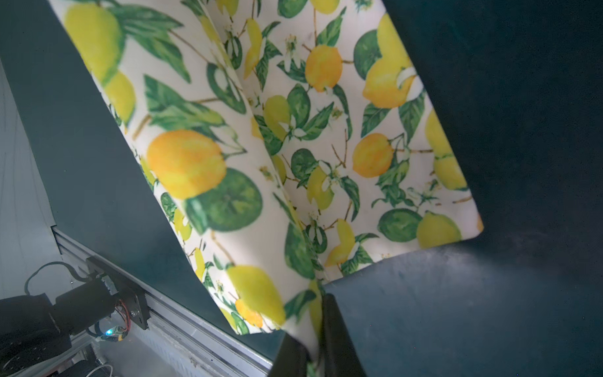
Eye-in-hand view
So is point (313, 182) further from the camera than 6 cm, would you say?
yes

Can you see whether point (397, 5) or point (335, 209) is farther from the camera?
point (335, 209)

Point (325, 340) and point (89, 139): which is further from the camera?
point (89, 139)

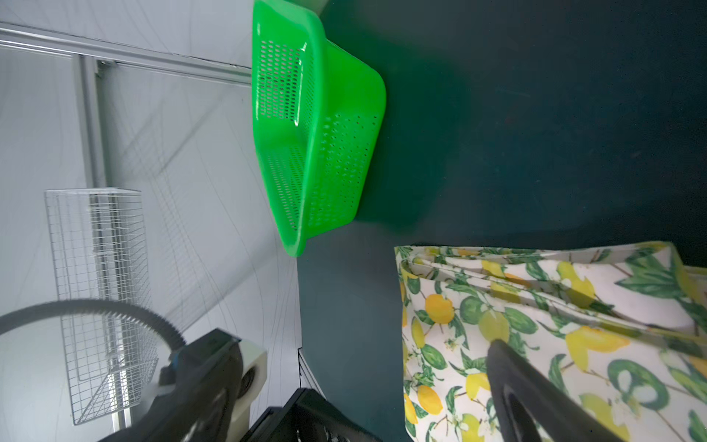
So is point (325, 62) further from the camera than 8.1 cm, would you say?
yes

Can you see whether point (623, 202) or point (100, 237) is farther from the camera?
point (100, 237)

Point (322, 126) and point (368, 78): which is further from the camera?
point (368, 78)

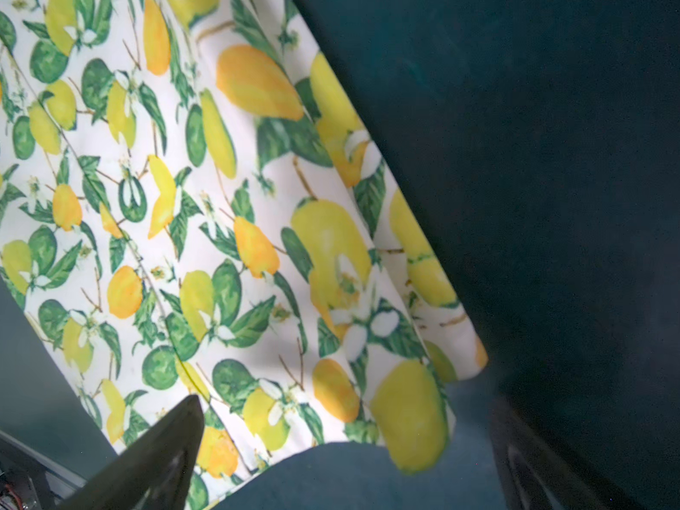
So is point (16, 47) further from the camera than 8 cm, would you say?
yes

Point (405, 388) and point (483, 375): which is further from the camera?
point (483, 375)

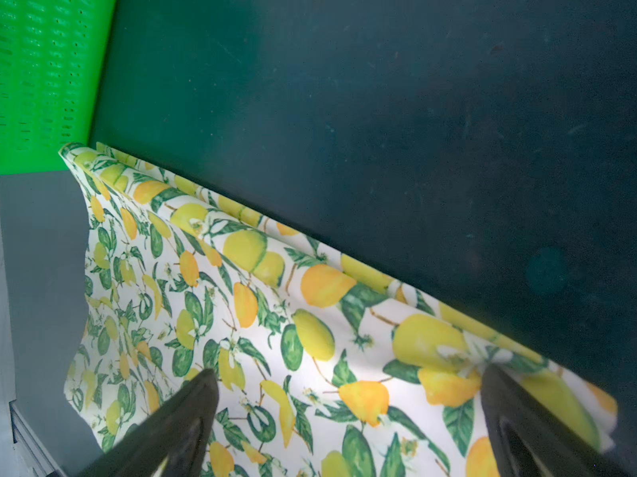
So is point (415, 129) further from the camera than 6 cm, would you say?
yes

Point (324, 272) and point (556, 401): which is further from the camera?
point (324, 272)

